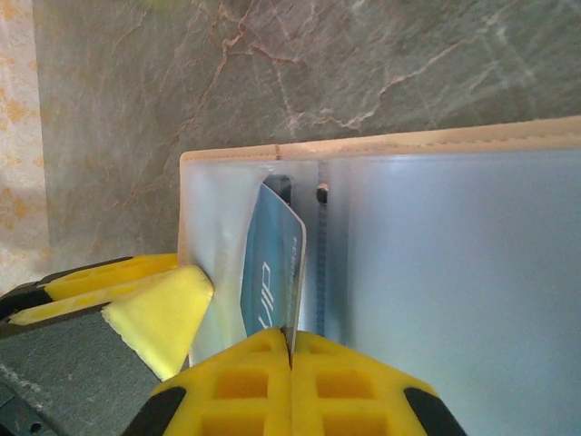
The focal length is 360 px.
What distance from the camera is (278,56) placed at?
122mm

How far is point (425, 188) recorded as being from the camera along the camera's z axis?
8.6cm

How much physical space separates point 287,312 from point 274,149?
5.8 centimetres

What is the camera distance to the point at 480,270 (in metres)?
0.078

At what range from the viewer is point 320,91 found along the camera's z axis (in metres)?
0.109

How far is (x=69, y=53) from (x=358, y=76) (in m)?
0.346

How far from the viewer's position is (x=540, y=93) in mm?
68

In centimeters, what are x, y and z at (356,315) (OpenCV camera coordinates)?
(1.8, 2.9, 10.2)

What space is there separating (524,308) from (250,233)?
0.083m

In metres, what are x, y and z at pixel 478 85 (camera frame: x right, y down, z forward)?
(0.040, -0.028, 0.076)

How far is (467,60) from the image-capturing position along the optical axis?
7.7cm

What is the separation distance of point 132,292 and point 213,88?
8.9 centimetres

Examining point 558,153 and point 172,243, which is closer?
point 558,153

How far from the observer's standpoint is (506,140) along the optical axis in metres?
0.073

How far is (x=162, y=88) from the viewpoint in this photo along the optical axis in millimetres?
189

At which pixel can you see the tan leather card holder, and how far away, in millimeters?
(408,143), 88 millimeters

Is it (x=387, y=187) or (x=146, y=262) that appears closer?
(x=387, y=187)

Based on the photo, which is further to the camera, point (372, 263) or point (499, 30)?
point (372, 263)
